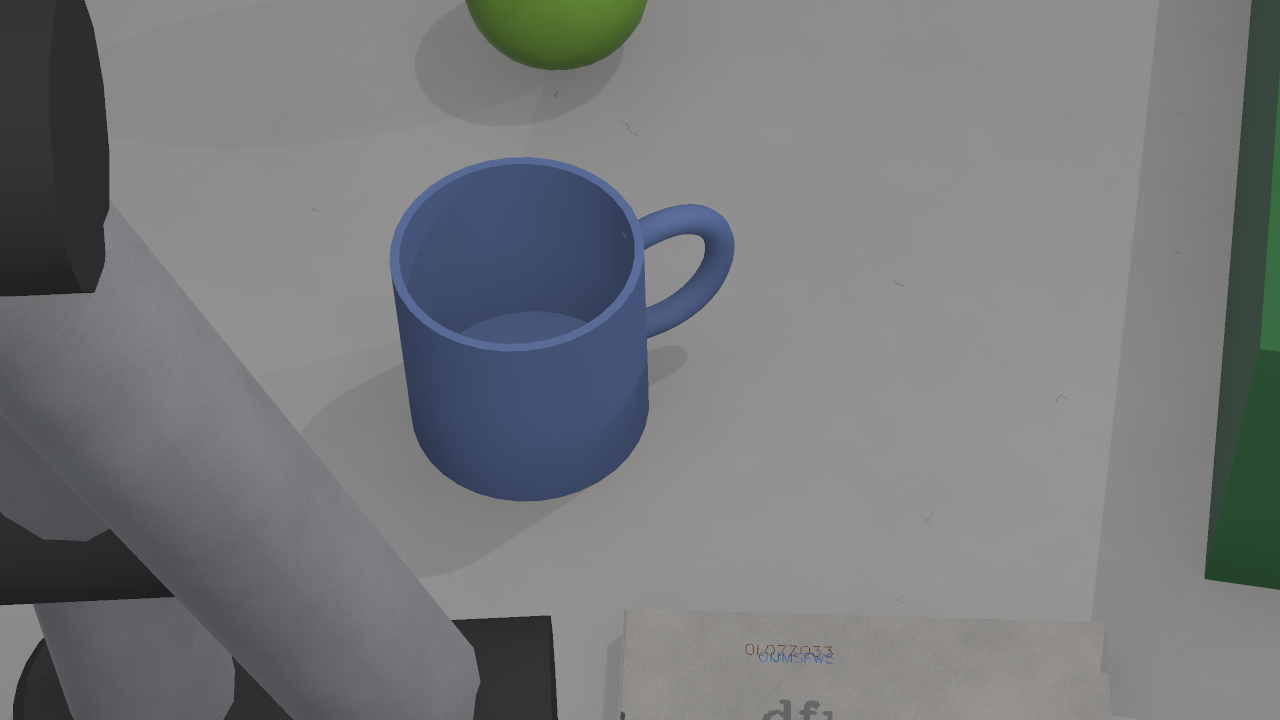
### how far away is the mug at x=528, y=286 from the camera in this shot
Measure in cm.
97.5

### nearer the camera? pixel x=1238, y=297 or pixel x=461, y=636
pixel x=461, y=636

### If I'm looking through this camera, how far away is pixel x=0, y=158, in cm?
55.9

### What's the range from the camera to pixel x=1181, y=1, in cm?
107.9

### Say the depth of pixel x=606, y=638. Measure in cm.
90.7

